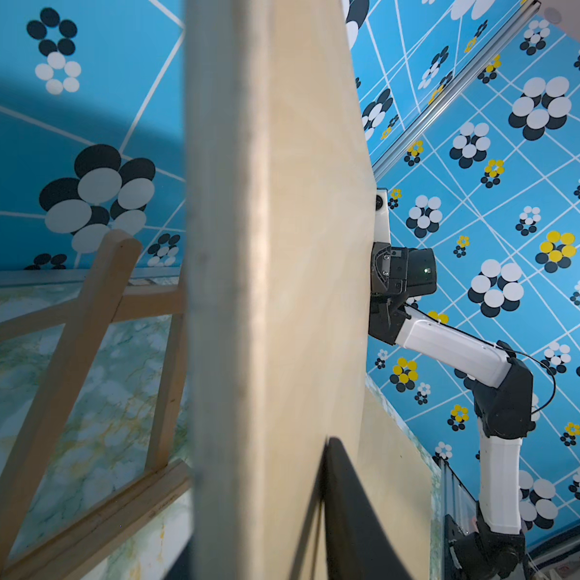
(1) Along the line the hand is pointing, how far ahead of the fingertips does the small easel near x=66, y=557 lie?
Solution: 6.9 centimetres
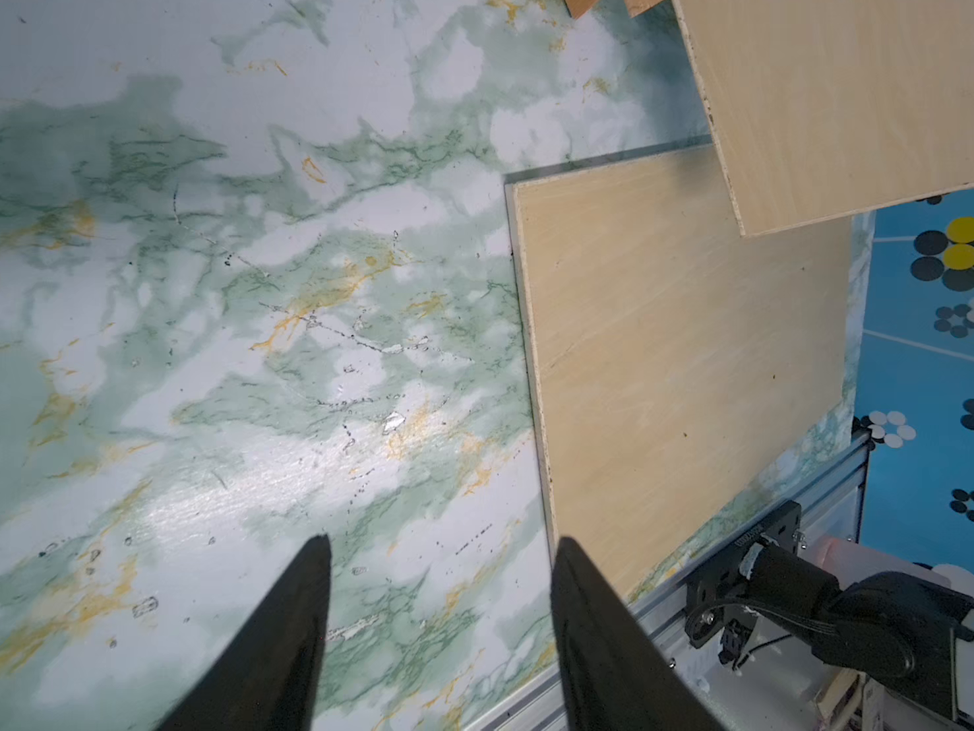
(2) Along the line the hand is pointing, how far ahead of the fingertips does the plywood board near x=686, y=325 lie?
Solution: 24.0 centimetres
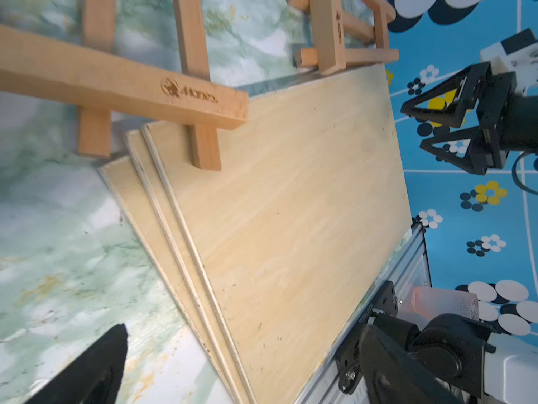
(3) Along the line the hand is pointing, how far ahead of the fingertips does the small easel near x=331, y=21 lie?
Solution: 30.3 centimetres
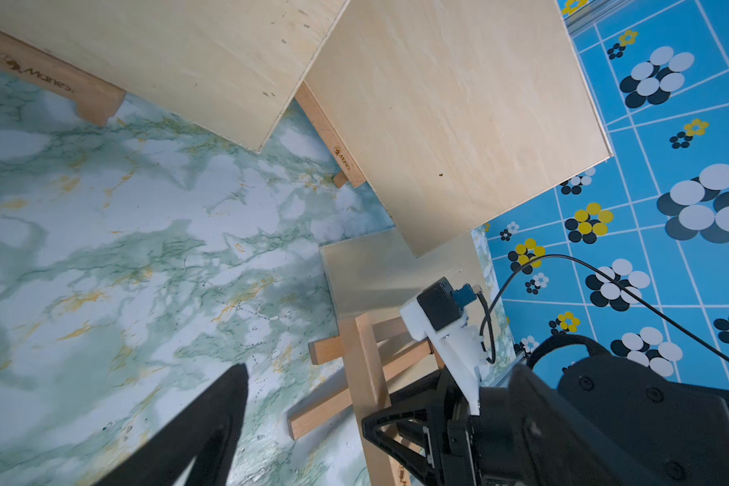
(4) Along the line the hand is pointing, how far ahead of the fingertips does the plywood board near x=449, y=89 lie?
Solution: 34.0 centimetres
